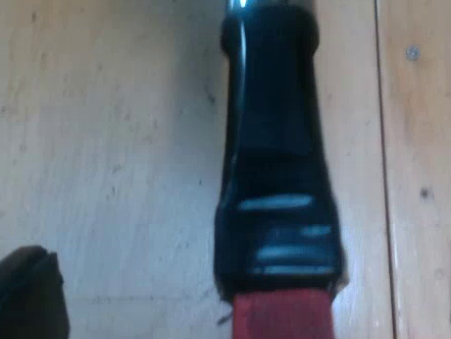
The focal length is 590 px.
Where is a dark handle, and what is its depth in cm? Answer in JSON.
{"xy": [275, 225], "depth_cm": 12.1}
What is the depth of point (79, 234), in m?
0.27
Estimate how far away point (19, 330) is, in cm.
9.9
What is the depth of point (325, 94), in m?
0.29
